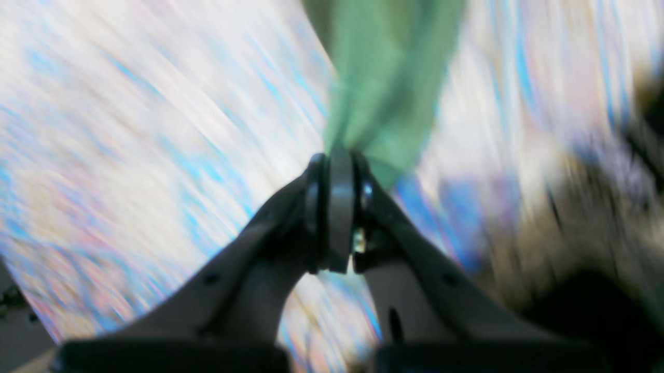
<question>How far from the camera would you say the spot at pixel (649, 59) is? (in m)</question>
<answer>0.134 metres</answer>
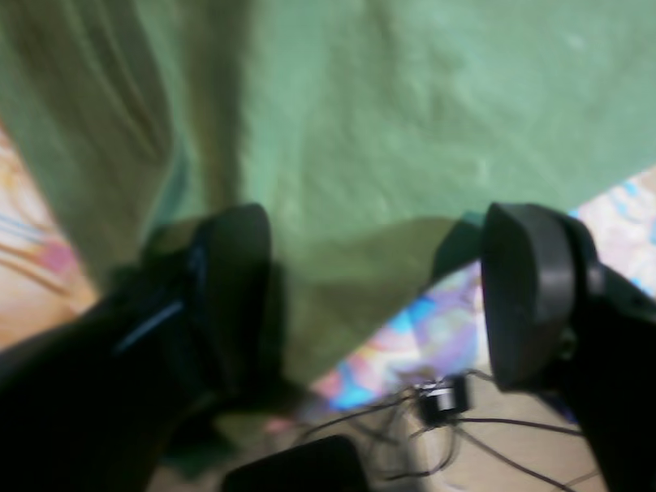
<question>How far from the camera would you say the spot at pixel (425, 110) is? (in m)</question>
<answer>0.121 metres</answer>
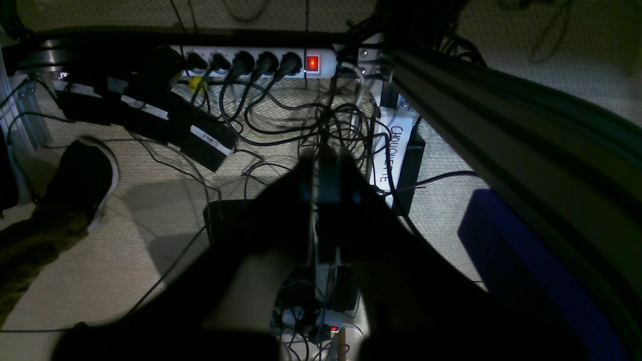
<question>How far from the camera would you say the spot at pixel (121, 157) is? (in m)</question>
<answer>0.709 metres</answer>
